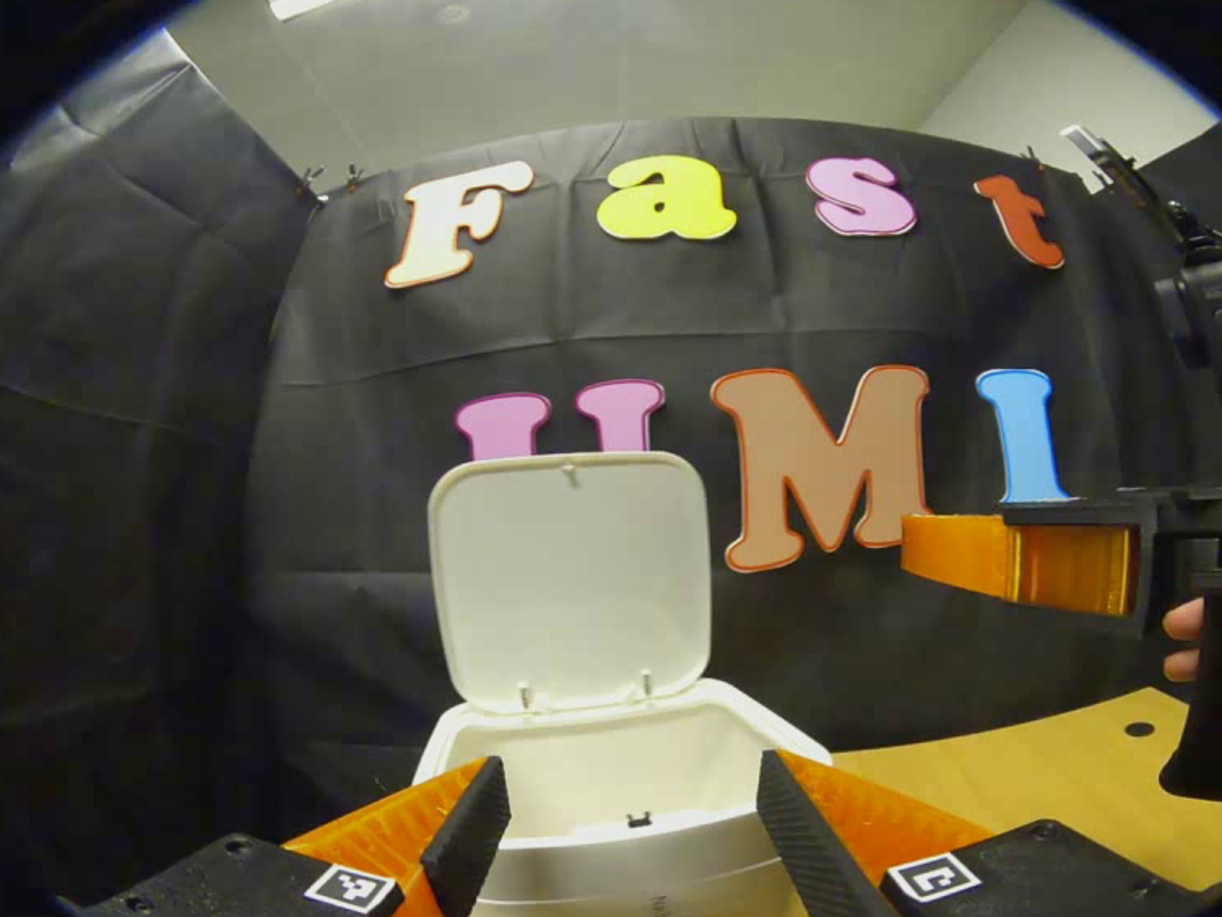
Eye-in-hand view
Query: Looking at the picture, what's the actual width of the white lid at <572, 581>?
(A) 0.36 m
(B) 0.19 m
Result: (B) 0.19 m
